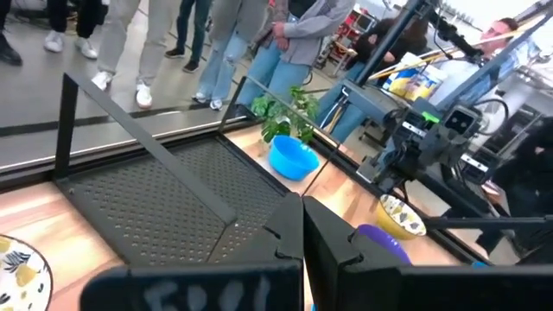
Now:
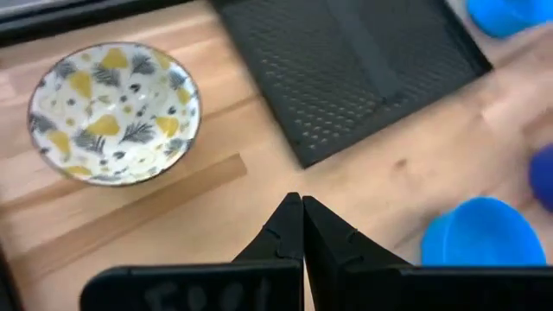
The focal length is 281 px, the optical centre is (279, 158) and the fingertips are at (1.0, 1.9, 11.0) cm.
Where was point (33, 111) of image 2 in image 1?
out of view
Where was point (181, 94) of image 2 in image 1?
[23, 274]
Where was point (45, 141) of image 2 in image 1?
out of view
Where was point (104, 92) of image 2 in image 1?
out of view
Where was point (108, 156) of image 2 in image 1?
out of view
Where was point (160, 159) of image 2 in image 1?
out of view
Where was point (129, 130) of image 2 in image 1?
out of view
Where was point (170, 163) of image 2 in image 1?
out of view
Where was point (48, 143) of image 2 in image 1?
out of view
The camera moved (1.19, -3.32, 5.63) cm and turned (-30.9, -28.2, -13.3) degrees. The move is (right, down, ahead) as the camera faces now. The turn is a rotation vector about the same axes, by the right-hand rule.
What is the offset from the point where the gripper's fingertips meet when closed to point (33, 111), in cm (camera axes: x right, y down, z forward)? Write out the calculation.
In image 1: out of view, so can't triangulate
Estimated depth ≈ 19.9 cm
Right of the camera ≈ -17.7 cm
Down from the camera ≈ -3.3 cm
Offset = (right, down, depth) − fingertips = (-17.7, -3.3, 19.9) − (1.0, 1.9, 11.0) = (-18.7, -5.2, 8.9) cm
Would the fingertips close on that exact spot? no
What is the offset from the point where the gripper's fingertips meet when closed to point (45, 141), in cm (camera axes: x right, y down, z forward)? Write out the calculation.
In image 1: out of view, so can't triangulate
Estimated depth ≈ 19.9 cm
Right of the camera ≈ -16.8 cm
Down from the camera ≈ -1.2 cm
Offset = (right, down, depth) − fingertips = (-16.8, -1.2, 19.9) − (1.0, 1.9, 11.0) = (-17.8, -3.1, 8.9) cm
Would the fingertips close on that exact spot? no
